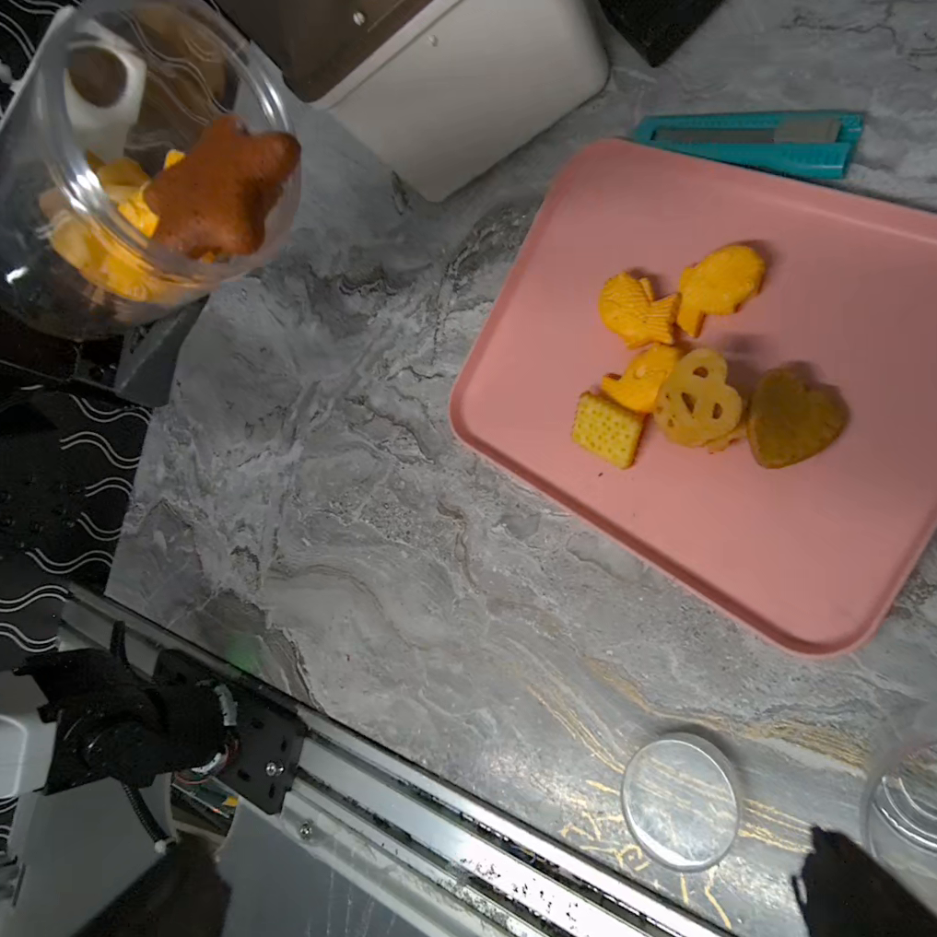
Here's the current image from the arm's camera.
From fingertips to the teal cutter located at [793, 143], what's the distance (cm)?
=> 40.5 cm.
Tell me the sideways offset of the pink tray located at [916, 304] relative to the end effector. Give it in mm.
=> Right by 208 mm.
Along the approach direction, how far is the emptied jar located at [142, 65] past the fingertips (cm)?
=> 13.4 cm.
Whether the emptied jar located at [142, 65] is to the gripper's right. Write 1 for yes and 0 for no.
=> 0
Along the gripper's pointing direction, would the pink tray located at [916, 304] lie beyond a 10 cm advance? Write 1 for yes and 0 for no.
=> 1
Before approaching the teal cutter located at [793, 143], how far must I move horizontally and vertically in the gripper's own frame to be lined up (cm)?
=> Right by 15.9 cm, up by 11.1 cm.
